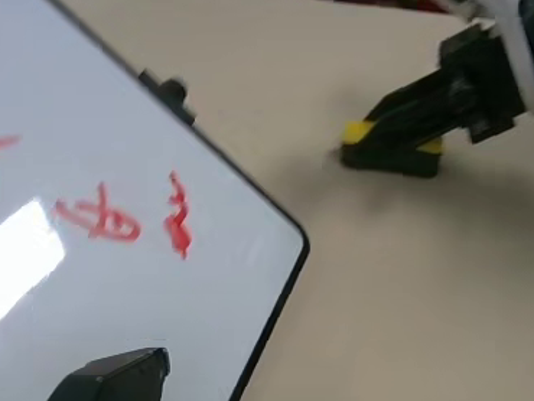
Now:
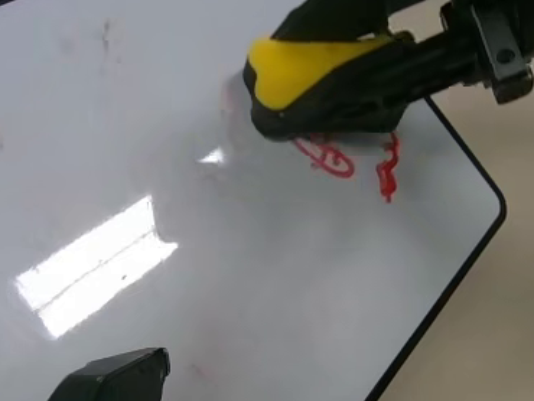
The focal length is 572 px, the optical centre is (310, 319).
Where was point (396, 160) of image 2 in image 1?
[186, 211]
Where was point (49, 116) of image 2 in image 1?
out of view
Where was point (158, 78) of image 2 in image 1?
out of view
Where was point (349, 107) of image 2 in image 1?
moved
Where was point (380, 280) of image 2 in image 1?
[188, 338]
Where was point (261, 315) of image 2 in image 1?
out of view
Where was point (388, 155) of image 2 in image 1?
[178, 207]
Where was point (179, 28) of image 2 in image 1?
out of view
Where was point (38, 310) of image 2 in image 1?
out of view
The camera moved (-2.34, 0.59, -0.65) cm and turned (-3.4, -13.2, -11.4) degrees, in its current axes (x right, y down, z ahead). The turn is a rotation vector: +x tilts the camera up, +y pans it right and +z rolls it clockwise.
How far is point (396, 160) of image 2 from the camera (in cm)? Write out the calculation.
Same point in image 1: (186, 211)
Lens distortion: small
With the camera's turn undone = (186, 211) rotated by (3.4, 13.2, 11.4) degrees = (345, 168)
Disparity in x = 345 − 396 = -51 px
Pixels from centre = 345 − 310 = 35 px
Depth = (focal length × move right − pixels from centre × move ahead) / disparity = (572 × (-2.34) − 35 × (-0.65)) / (-51) = (-1338.48 − (-22.75)) / (-51) = -1315.73 / (-51) = 25.8 cm
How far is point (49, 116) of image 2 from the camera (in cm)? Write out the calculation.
Same point in image 1: out of view, so can't triangulate
Depth by eye ≈ 18.5 cm
